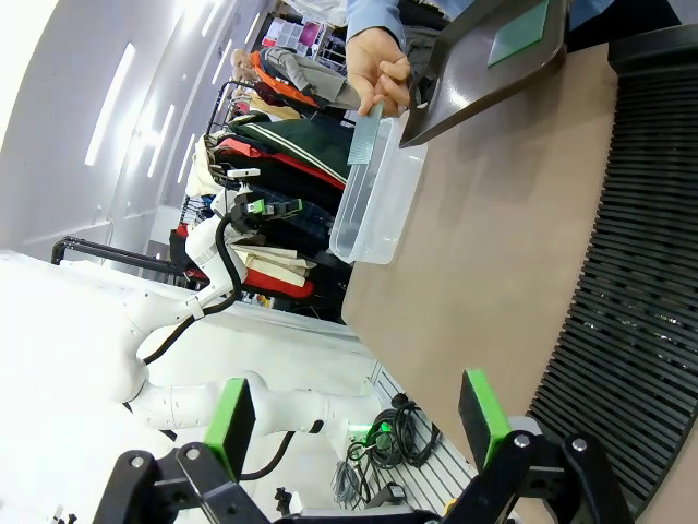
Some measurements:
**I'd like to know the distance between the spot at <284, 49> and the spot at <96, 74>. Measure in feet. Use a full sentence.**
The segment joining the spot at <284, 49> and the spot at <96, 74> has a length of 5.2 ft.

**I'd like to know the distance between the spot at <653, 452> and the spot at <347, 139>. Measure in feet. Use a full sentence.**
The segment joining the spot at <653, 452> and the spot at <347, 139> has a length of 6.3 ft.

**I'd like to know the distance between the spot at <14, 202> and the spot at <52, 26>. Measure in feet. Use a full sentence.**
The segment joining the spot at <14, 202> and the spot at <52, 26> has a length of 3.4 ft.

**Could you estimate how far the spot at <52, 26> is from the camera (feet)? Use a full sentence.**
The spot at <52, 26> appears at a camera distance of 4.7 ft.

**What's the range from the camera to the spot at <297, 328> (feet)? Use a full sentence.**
The distance between the lens and the spot at <297, 328> is 7.2 ft.

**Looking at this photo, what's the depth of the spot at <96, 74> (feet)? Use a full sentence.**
In camera coordinates, the spot at <96, 74> has a depth of 7.4 ft.

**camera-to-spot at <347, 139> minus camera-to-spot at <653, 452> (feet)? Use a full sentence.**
From the viewpoint, the spot at <347, 139> is farther than the spot at <653, 452> by approximately 5.7 ft.

